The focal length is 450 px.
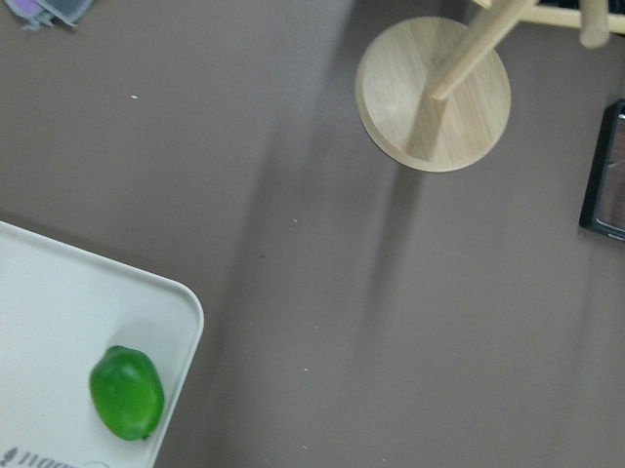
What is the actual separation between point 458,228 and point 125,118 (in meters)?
0.321

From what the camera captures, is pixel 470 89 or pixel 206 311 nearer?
pixel 206 311

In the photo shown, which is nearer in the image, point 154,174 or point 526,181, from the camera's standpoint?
point 154,174

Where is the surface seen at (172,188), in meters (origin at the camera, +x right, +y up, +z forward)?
(-0.126, 0.039, 0.403)

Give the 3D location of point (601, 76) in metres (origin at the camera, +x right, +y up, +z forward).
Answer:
(0.292, 0.159, 0.456)

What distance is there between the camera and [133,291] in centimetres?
38.7

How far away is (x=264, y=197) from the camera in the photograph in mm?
410

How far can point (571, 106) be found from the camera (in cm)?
44.9

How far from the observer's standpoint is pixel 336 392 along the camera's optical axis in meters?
0.395

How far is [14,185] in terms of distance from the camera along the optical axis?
1.283 feet

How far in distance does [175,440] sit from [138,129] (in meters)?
0.272

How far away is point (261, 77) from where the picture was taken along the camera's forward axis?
42.3 centimetres

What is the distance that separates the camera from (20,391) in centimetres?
37.0

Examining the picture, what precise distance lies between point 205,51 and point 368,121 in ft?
0.543

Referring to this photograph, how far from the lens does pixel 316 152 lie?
0.420 m

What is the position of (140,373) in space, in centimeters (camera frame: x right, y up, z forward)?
(-13.1, -10.7, 34.1)

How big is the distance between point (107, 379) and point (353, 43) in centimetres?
36.3

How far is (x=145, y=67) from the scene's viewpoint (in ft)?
1.358

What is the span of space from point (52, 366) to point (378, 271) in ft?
0.948

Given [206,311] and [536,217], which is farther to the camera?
[536,217]

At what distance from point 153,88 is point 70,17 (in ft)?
0.321
